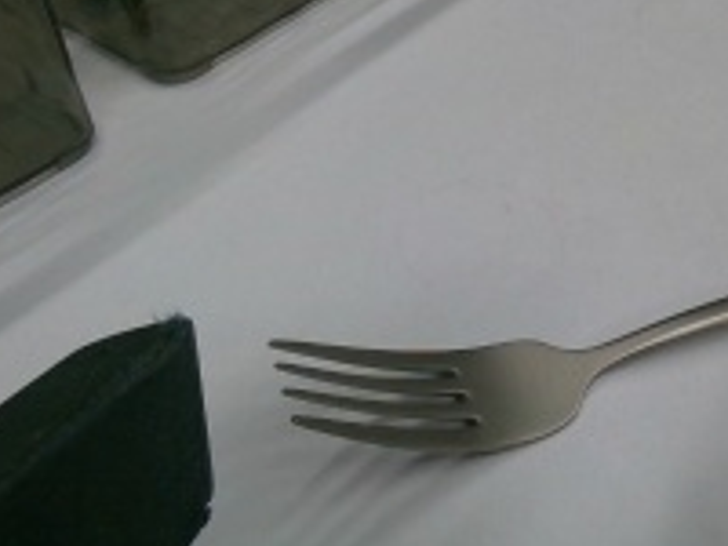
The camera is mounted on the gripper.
**Compute the depth of the fork at column 624, row 351 in camera coordinates. No need to be exact.**
Around 16 centimeters

**Is it the case that the point at column 460, row 274 is closer to the camera than the point at column 336, row 111? True or false?**
True

**Find the distance between the point at column 318, row 9 and the camera. No need to be exact.**
Around 25 centimeters

**How far does the camera sit from the point at column 453, row 282? No need to be exact.**
Around 18 centimeters

**Measure the point at column 460, row 274 to the fork at column 624, row 351, straight line. No need to be exact.**
Around 4 centimeters

